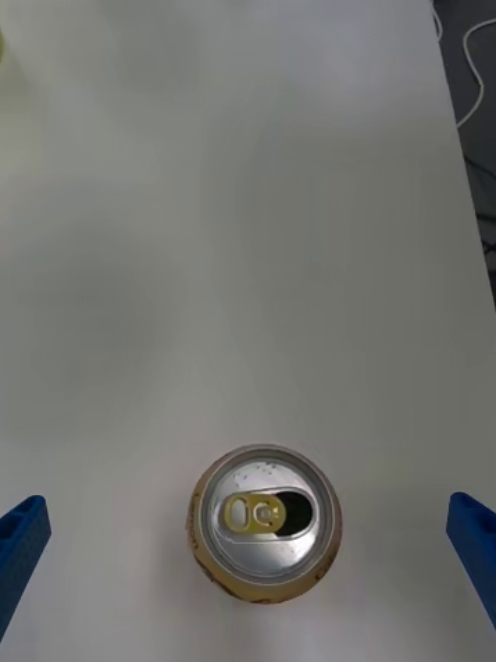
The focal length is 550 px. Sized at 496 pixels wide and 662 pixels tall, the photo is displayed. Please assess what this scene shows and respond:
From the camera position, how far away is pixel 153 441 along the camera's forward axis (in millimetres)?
357

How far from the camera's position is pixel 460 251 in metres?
0.436

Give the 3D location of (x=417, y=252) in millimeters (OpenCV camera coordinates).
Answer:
(134, -62, 435)

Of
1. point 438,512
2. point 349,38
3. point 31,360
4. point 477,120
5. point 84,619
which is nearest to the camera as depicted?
point 84,619

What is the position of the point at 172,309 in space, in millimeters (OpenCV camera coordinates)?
(-56, -16, 407)

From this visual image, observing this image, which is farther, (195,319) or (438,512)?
(195,319)

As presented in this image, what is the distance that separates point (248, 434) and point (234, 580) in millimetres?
154

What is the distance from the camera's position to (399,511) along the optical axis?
13.21 inches

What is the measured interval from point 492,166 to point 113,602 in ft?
5.658

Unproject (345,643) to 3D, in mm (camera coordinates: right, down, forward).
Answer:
(55, 177, 299)

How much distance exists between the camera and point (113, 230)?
444 mm

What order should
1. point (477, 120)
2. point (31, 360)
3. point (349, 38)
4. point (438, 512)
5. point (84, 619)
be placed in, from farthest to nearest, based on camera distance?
point (477, 120) → point (349, 38) → point (31, 360) → point (438, 512) → point (84, 619)

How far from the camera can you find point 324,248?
0.436 meters

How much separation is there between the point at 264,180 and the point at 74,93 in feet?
0.686

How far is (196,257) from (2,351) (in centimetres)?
15.8

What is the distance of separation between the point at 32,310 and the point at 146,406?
119 mm

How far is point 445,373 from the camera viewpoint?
383 mm

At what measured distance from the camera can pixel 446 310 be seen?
0.408 metres

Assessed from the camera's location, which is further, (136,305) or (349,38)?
(349,38)

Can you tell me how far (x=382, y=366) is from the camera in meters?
0.385

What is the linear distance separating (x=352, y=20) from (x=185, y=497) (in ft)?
1.702

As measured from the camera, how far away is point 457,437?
0.359m

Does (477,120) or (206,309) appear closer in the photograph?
(206,309)
